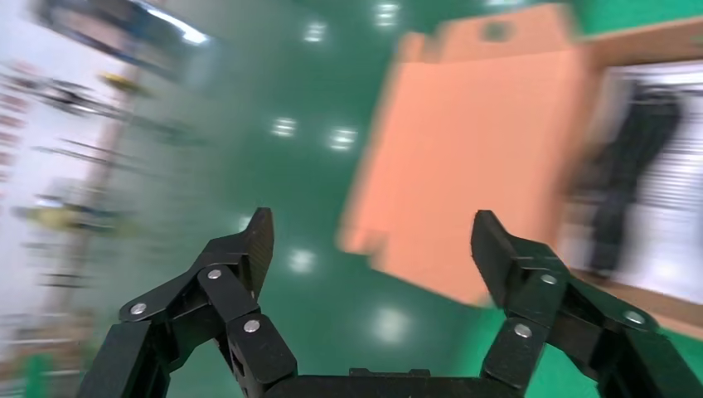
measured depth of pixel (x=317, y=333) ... 0.52 m
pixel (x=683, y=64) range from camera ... 0.30 m
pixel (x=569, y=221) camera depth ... 0.33 m
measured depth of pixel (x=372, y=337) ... 0.46 m
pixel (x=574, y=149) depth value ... 0.34 m
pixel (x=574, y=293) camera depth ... 0.11 m
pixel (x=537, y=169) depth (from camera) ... 0.34 m
